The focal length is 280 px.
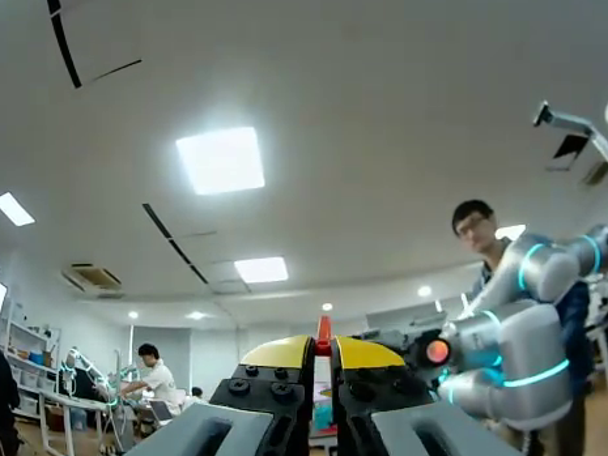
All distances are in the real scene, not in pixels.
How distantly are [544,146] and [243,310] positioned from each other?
4.794m

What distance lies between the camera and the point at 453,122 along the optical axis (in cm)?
181.1

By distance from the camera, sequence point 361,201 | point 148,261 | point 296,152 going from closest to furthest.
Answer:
point 296,152
point 361,201
point 148,261

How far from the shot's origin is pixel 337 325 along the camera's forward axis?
5.268 metres

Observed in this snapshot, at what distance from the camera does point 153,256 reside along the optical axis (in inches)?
117.26

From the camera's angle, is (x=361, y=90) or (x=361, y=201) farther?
(x=361, y=201)

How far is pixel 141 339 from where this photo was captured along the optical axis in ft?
17.108

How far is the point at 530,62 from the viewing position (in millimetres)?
1254

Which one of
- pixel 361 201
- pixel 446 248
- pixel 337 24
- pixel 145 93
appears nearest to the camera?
pixel 337 24

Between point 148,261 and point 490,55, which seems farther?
point 148,261

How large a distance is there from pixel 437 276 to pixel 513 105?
10.535ft

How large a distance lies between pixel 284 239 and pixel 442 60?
226.1 cm

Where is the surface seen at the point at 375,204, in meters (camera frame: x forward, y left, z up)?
(2.622, -0.696, 0.227)

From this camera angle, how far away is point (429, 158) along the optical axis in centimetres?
215.3

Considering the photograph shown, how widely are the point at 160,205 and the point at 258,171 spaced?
1011mm

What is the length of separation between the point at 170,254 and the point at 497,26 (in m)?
3.712

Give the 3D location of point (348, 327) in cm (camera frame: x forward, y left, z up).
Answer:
(523.1, -85.9, -198.9)

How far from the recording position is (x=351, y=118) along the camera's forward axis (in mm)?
1771

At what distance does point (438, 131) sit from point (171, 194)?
7.412 ft

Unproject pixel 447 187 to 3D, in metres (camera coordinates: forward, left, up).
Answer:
(2.492, -1.436, 0.402)

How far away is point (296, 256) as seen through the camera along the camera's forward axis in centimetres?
327.5

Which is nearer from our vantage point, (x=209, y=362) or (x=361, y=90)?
(x=361, y=90)

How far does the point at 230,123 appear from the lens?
172.0cm
